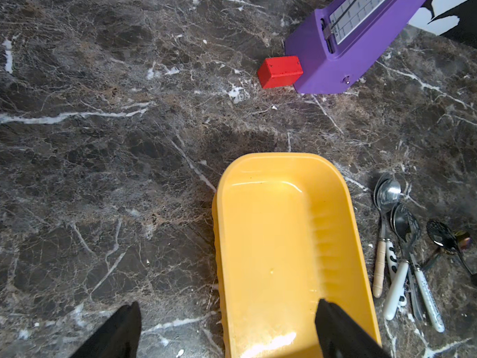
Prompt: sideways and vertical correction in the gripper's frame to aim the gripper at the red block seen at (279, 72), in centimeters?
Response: Aligning the claw with the red block seen at (279, 72) in the tool frame takes 7.7 cm to the right and 7.2 cm up.

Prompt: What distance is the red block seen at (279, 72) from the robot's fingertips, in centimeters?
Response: The gap between the jaw tips and the red block seen at (279, 72) is about 31.5 cm.

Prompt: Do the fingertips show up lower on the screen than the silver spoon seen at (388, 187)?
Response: Yes.

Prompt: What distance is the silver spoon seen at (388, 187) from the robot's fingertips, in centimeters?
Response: The gap between the jaw tips and the silver spoon seen at (388, 187) is about 37.3 cm.

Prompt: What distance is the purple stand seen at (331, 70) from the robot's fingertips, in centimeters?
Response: The gap between the jaw tips and the purple stand seen at (331, 70) is about 34.8 cm.

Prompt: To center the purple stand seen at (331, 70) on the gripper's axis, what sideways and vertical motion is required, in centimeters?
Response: In the gripper's own frame, pointing the fingers straight at the purple stand seen at (331, 70) calls for a shift of 15.4 cm to the right and 7.3 cm up.

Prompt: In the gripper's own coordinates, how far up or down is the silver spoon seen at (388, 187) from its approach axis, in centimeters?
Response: The TCP, moving up or down in the gripper's frame to center on the silver spoon seen at (388, 187), needs to go 8.1 cm down.

